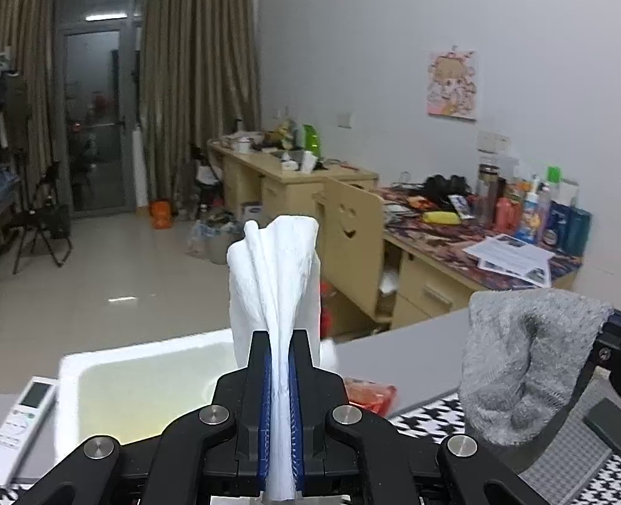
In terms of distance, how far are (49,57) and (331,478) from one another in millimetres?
3927

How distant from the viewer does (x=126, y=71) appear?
3.049 m

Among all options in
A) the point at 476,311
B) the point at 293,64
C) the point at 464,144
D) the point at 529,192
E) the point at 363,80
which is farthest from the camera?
the point at 293,64

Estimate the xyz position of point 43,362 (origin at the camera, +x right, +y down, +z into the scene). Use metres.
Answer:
(-1.269, 0.543, 1.400)

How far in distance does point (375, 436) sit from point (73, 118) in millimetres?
3975

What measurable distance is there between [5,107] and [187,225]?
6.634ft

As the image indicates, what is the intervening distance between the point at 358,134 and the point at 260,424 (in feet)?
7.344

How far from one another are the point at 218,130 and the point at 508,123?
294.0 cm

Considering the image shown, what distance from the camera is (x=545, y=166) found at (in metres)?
1.126

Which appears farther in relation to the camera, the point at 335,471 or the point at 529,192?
the point at 529,192

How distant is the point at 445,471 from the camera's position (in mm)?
66

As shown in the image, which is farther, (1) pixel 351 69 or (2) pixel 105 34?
(2) pixel 105 34

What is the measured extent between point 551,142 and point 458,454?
54.22 inches

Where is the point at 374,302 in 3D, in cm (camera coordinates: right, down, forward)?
(21.5, 16.7, 123.4)

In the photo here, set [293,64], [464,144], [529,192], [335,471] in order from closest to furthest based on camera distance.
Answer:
1. [335,471]
2. [529,192]
3. [464,144]
4. [293,64]

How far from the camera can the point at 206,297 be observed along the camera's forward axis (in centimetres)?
215.1

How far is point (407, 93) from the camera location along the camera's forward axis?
1.714 m

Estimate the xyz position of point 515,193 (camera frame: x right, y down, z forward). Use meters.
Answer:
(0.739, -0.205, 1.180)

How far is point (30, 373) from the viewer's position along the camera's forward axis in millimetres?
1308

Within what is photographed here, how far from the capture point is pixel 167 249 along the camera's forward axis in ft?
9.009

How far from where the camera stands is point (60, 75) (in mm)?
2722

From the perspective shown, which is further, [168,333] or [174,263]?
[174,263]

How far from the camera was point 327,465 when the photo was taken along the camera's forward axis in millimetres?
71
